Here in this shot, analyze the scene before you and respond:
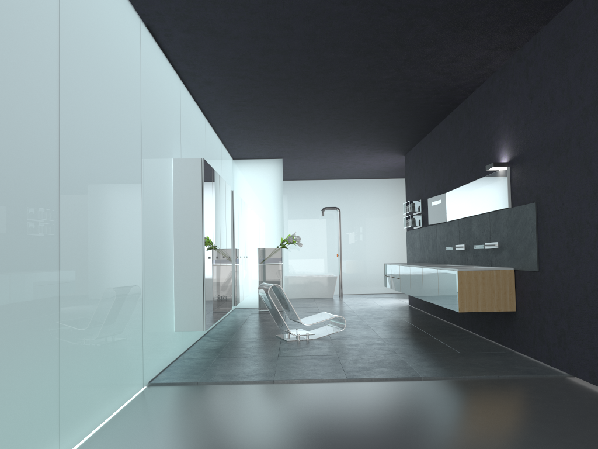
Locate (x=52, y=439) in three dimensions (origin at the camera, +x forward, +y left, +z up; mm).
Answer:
(3282, 1560, -1293)

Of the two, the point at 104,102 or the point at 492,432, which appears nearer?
the point at 492,432

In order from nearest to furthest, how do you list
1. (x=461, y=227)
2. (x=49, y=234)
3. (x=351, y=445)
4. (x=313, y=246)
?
(x=49, y=234) < (x=351, y=445) < (x=461, y=227) < (x=313, y=246)

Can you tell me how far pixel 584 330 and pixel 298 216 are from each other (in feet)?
40.5

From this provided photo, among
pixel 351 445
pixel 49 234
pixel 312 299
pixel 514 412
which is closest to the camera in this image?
pixel 49 234

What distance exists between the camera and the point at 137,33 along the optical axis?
17.2 feet

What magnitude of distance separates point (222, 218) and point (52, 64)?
502 centimetres

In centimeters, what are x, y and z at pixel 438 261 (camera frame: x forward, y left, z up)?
(1020, -274, -50)

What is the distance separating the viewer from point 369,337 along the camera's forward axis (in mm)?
8061

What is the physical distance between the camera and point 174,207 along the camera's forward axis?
6.63m

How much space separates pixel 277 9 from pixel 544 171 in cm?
342

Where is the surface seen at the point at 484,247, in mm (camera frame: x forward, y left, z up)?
(7188, -2574, -155)

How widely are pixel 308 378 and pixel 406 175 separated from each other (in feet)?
28.2

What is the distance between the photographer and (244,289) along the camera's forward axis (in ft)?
38.2

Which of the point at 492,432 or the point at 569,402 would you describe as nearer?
the point at 492,432

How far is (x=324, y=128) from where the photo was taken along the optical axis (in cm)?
1023

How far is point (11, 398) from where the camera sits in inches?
111

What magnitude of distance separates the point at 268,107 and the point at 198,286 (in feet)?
11.8

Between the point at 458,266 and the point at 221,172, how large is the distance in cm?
548

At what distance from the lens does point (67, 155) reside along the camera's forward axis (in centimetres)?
357

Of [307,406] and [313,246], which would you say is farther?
[313,246]

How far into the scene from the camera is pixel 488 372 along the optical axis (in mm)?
5554

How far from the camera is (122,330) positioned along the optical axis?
15.2 ft
